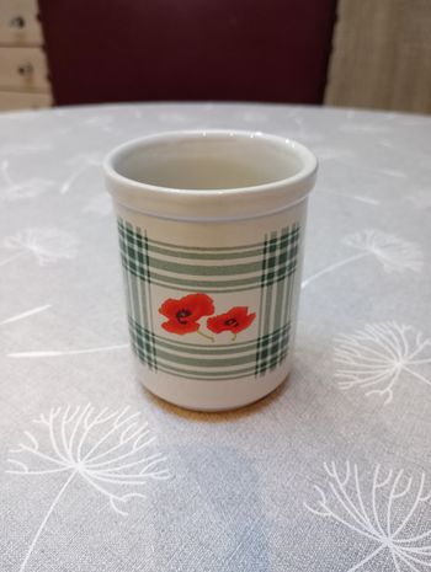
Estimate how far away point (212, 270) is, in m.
0.17
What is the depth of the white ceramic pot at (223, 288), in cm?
21.1
